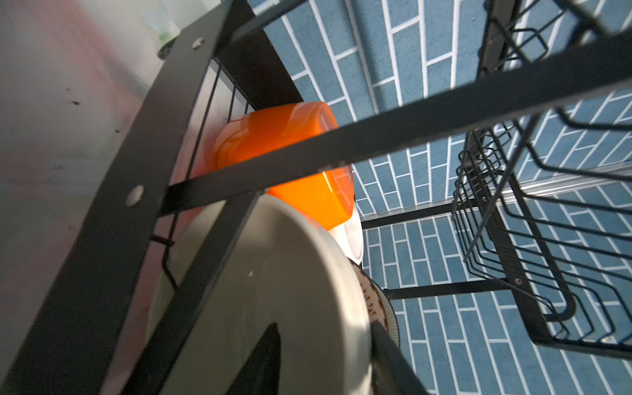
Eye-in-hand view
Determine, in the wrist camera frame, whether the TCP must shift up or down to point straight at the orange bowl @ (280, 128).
up
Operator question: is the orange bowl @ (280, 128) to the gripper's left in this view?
yes
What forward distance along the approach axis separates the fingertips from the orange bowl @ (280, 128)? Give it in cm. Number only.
10.6
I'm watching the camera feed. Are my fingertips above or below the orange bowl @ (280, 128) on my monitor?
below
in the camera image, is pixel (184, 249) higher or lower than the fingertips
higher
